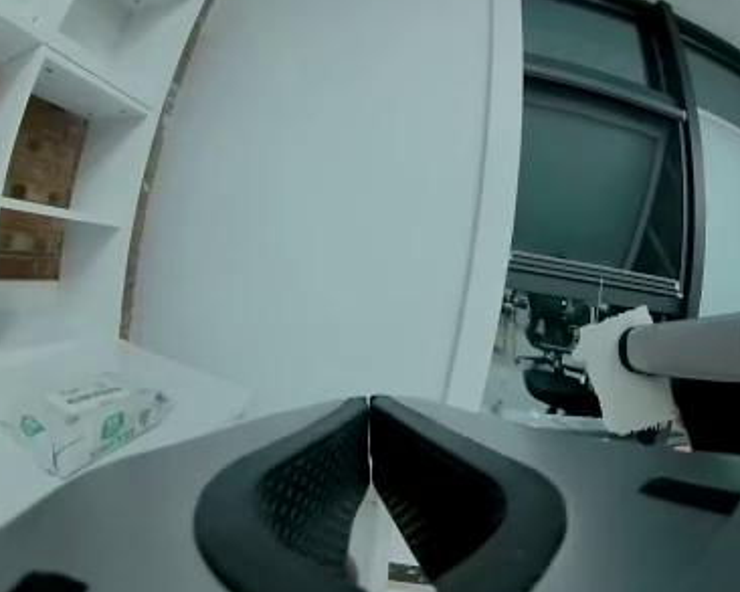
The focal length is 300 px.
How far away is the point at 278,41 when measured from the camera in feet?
2.54

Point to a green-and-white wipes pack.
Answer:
(87, 423)

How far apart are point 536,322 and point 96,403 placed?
1.28m

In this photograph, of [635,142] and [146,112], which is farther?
[635,142]

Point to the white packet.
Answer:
(623, 374)

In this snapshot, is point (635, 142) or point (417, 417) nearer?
point (417, 417)

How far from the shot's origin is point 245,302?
0.85 metres

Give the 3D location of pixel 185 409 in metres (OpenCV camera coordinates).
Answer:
(-0.269, 0.173, 0.402)

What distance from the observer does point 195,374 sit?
0.52 m

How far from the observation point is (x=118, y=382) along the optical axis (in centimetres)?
32.8

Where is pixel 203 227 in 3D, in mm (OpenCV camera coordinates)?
(-511, -202, 845)

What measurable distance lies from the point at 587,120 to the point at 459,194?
0.86m

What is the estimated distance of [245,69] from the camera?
2.600ft

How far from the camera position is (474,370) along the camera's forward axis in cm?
78.3

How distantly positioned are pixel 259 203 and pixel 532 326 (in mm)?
1076

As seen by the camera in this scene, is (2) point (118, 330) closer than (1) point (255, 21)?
Yes

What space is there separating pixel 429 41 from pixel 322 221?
2.135 ft

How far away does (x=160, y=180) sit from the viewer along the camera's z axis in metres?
0.85

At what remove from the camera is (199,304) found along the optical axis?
2.837 ft
